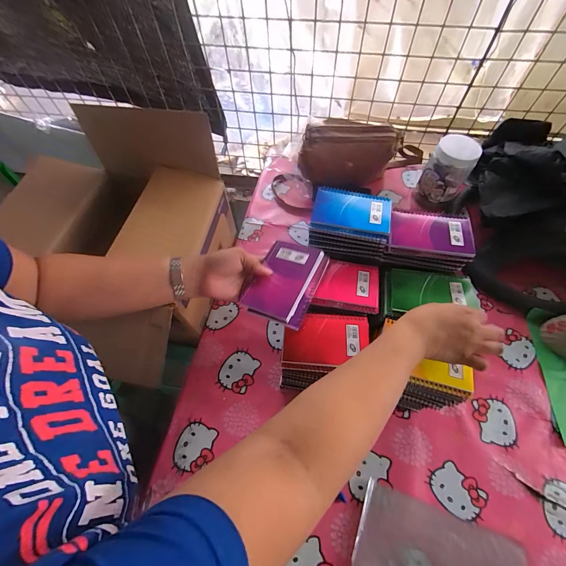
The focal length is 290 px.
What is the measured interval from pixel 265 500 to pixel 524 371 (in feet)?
2.01

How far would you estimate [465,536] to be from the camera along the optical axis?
1.509 ft

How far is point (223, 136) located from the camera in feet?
3.06

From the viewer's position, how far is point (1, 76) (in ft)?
2.86

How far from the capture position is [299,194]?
823mm

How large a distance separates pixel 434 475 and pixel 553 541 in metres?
0.18

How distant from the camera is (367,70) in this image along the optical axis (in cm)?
71.8

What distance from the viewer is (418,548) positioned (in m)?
0.45

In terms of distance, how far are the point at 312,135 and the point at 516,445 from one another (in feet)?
2.52

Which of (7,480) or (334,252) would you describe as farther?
(334,252)

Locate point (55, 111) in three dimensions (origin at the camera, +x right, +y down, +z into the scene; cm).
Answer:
(-73.5, -55.6, 93.5)

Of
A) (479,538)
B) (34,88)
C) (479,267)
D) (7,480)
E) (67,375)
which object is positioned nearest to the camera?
(7,480)

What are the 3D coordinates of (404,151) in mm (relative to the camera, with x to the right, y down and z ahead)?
(321, -348, 766)

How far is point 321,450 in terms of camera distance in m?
0.25

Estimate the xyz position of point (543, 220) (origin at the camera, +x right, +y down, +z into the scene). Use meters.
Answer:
(0.576, -0.137, 0.640)

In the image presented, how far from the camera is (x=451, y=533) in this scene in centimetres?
46.3

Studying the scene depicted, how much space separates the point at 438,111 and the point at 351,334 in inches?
26.99

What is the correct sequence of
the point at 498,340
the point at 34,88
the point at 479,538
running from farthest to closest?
the point at 34,88, the point at 479,538, the point at 498,340

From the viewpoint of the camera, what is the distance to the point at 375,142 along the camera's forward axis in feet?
2.35

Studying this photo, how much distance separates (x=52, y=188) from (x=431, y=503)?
39.13 inches

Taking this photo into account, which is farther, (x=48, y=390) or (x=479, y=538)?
(x=479, y=538)

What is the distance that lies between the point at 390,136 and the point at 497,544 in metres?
0.82
